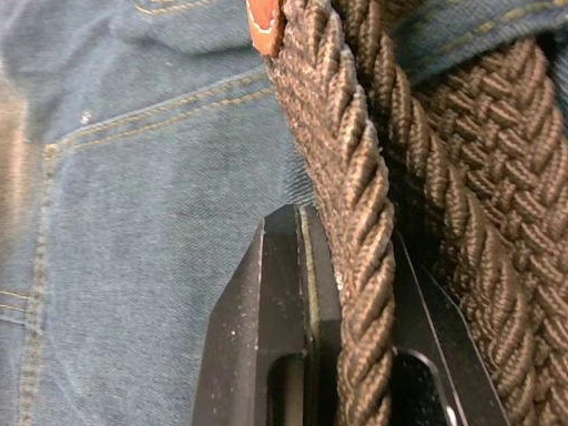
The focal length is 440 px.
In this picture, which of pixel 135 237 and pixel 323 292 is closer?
pixel 323 292

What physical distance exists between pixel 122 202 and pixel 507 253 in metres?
0.150

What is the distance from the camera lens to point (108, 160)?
19.1 cm

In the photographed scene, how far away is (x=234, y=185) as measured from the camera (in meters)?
0.142

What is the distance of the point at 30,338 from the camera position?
0.706 feet

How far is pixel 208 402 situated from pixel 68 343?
0.162 metres

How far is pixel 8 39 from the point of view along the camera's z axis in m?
0.246

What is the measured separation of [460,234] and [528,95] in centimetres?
2.9

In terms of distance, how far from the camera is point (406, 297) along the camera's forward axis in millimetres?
63

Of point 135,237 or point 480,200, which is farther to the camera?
point 135,237

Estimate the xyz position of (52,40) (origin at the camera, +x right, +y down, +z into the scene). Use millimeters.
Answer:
(-124, -92, 234)

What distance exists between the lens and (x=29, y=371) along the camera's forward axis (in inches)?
8.30

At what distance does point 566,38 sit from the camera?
0.259ft

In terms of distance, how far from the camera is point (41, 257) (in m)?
0.219

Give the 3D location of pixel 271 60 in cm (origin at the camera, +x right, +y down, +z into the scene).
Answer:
(-0.3, -3.0, 8.5)
